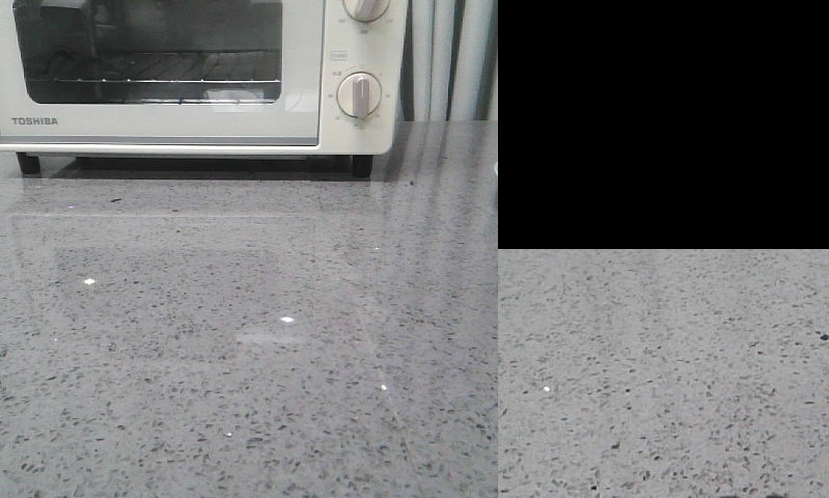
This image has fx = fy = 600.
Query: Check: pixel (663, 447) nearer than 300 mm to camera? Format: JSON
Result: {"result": true}
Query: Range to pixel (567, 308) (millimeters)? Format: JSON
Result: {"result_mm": 309}
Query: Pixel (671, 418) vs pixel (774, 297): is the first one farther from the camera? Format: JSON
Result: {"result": false}
